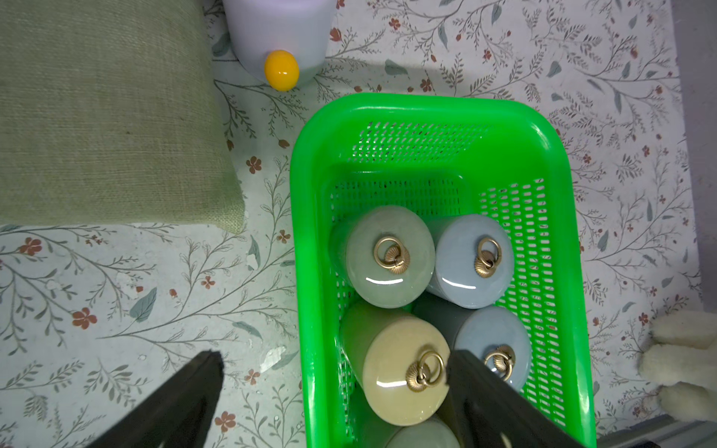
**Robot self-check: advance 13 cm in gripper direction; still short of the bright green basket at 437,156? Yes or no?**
yes

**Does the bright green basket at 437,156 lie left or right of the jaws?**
right

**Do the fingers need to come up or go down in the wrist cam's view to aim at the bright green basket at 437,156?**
up

